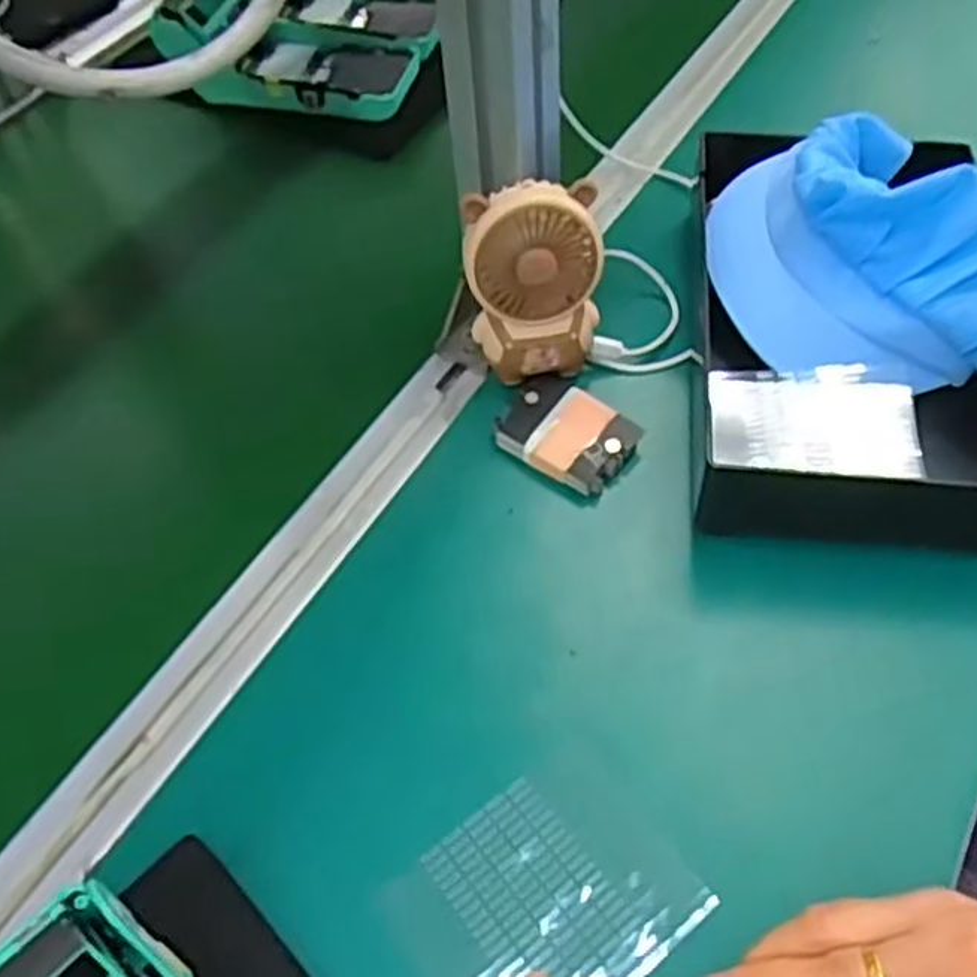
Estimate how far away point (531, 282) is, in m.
0.477
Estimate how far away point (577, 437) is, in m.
0.501
